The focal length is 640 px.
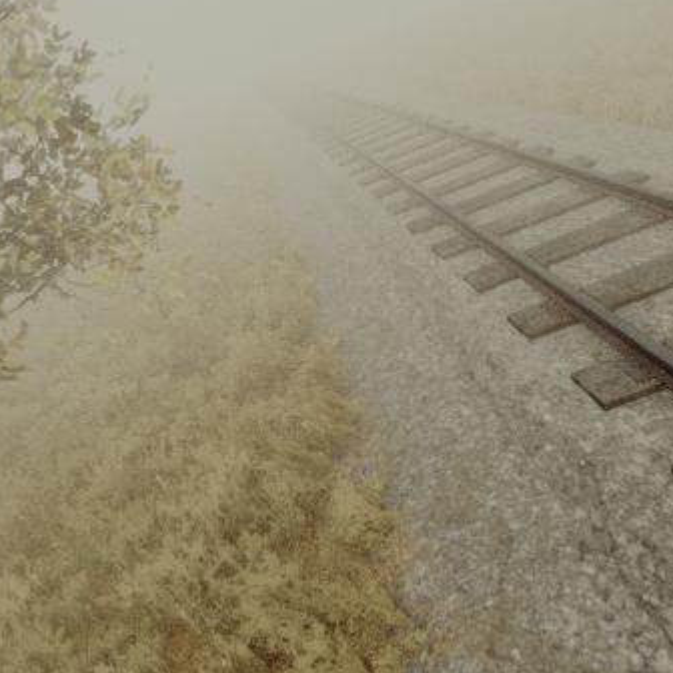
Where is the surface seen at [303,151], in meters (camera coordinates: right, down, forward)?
(-0.92, -5.03, 16.67)

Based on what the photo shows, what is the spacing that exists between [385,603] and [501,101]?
13.4 meters

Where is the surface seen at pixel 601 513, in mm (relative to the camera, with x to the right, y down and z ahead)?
(1468, 952, 4033)

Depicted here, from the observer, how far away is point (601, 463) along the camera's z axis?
425 cm

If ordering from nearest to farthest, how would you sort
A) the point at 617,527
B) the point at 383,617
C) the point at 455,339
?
the point at 617,527 < the point at 383,617 < the point at 455,339

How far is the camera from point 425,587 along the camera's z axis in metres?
4.19

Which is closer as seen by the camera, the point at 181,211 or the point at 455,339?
the point at 455,339

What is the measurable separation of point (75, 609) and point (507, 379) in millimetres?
3879

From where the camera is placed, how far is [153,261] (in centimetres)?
1278

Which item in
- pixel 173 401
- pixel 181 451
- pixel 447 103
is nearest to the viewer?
pixel 181 451

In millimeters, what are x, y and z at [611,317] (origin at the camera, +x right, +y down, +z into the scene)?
(2003, -188, 5027)

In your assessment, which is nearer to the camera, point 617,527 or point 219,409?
point 617,527

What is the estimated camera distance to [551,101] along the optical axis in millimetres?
12461

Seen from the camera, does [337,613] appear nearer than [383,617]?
No

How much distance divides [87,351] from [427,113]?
32.2 ft

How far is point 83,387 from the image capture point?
843 centimetres

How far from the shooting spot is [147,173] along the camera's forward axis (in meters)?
6.33

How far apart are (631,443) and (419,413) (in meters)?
1.64

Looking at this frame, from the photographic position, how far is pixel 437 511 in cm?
453

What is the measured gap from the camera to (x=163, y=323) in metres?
9.69

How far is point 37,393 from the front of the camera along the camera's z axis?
9.31 m

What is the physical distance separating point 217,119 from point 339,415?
3267 cm

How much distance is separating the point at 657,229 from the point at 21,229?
6.02 metres
